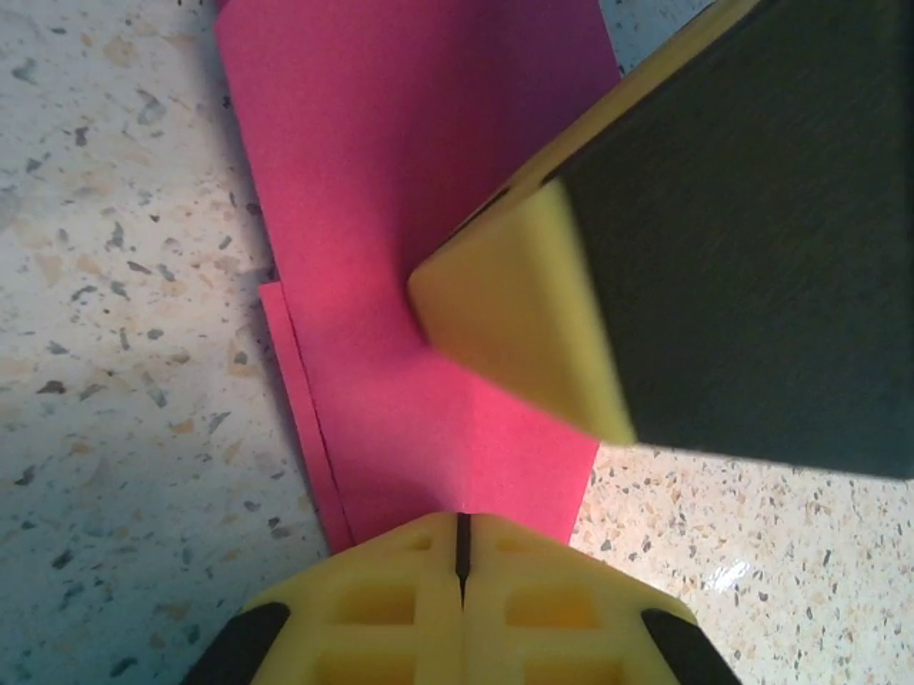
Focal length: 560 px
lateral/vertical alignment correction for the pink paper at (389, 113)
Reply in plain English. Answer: Move 0.6 inches to the left and 2.5 inches up.
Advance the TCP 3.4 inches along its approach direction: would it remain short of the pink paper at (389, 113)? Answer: No.
